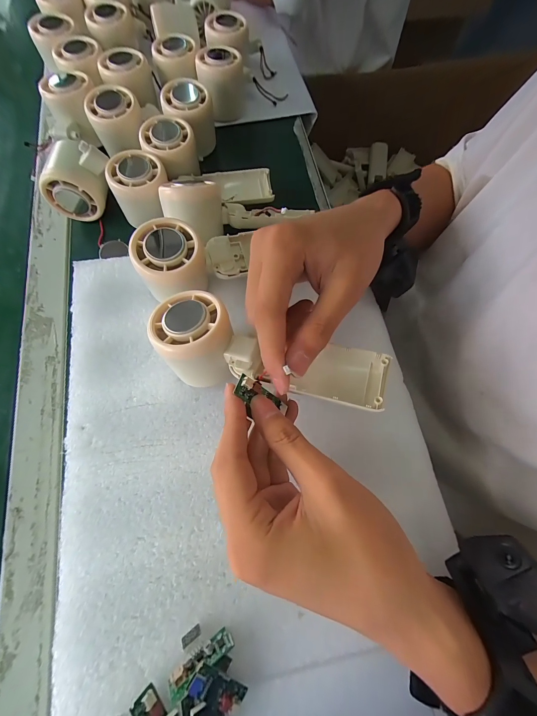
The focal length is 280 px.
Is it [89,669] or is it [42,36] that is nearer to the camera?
[89,669]

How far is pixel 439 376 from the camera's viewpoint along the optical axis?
28.7 centimetres

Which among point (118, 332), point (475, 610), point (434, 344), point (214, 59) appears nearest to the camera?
point (475, 610)

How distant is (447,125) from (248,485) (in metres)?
0.938

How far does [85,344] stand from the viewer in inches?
9.55

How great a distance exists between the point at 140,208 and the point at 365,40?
60.2cm

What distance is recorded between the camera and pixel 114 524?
19.7 centimetres

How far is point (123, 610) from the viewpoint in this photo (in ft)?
0.598

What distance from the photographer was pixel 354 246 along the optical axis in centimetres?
17.3

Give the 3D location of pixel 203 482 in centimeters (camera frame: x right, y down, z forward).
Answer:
(-4.8, 9.1, 20.8)

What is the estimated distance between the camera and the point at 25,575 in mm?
212

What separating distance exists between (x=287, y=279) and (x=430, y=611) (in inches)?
6.65

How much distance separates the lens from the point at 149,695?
16.3cm

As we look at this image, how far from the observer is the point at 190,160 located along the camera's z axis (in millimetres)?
305

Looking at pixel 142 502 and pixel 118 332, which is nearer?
pixel 142 502

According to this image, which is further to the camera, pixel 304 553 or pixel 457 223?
pixel 457 223

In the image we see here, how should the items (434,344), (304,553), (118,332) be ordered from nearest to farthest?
(304,553) < (118,332) < (434,344)

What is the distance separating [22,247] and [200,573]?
14.44 inches

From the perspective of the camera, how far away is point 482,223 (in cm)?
22.8

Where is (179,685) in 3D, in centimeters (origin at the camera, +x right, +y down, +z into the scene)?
(-5.0, 18.2, 15.8)

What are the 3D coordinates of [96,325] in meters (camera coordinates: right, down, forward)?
(-0.151, -0.029, 0.250)

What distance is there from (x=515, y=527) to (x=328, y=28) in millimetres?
762

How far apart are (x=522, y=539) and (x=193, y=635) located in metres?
0.247
